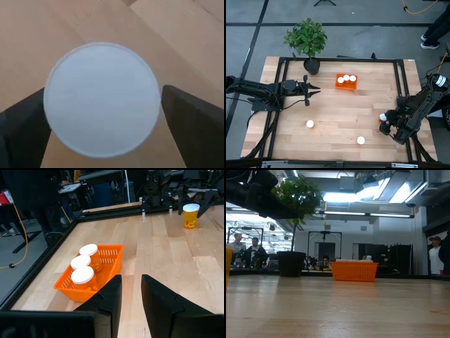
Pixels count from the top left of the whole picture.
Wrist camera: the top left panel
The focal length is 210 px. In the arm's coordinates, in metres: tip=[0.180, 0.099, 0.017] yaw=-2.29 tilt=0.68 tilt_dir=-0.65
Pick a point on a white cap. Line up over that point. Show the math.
White cap: pixel (102, 97)
Spot straight below the gripper: (113, 95)
Gap right in the image ≈ -0.006 m
Gap up in the image ≈ -0.005 m
Image right, in the arm's axes = (cos(yaw), sin(yaw)) = (cos(-2.29), sin(-2.29)) = (-0.659, -0.752)
Image up, in the arm's axes = (-sin(yaw), cos(yaw)) = (0.752, -0.659)
Move = gap right × image right + gap up × image up = -0.006 × (-0.659, -0.752) + (-0.005) × (0.752, -0.659) = (0.000, 0.008) m
New position = tip + move = (0.180, 0.099) + (0.000, 0.008) = (0.180, 0.107) m
Distance to move = √(0.000² + 0.008²) = 0.008 m
Lined up to begin with (within 0.02 m)? 0.008 < 0.02, so yes
